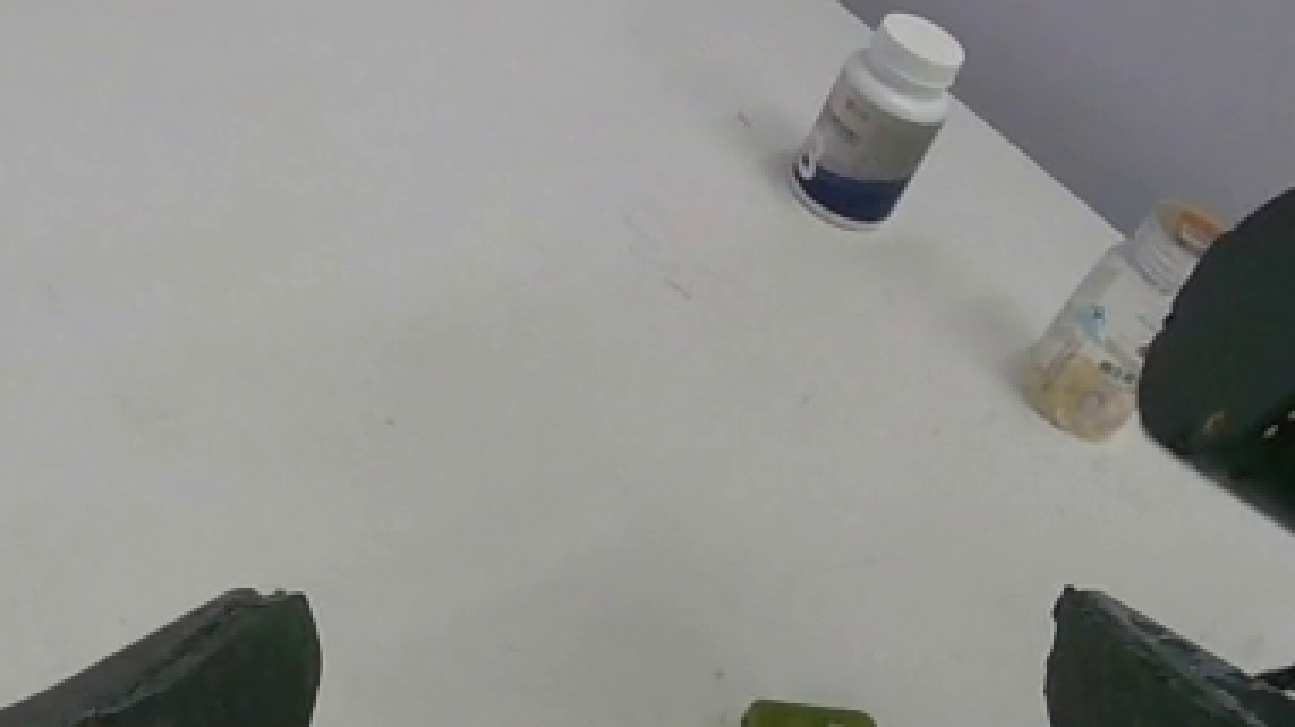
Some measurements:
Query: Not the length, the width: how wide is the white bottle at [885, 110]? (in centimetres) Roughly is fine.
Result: I'd put it at 5 centimetres.
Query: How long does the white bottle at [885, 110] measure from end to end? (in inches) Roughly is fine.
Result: Maybe 4 inches.
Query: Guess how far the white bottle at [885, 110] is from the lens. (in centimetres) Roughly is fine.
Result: 57 centimetres, roughly.
